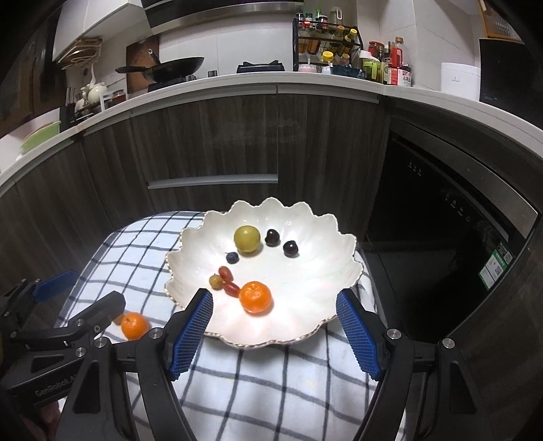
Find a white scalloped bowl. Give the pixel, then the depth in centimeters.
(305, 305), 28.7cm
How far from the camera would you say the point at (403, 92) is, in centimeters?
41.2
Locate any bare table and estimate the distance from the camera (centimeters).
No bare table in view.
Point to a checked cloth.
(265, 379)
is the point at (279, 137) behind the blueberry at (231, 257) depth-wise
Answer yes or no.
Yes.
From this vantage point, how far off is the point at (103, 287), in centimeters?
30.3
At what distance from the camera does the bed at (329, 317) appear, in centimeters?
No bed in view.
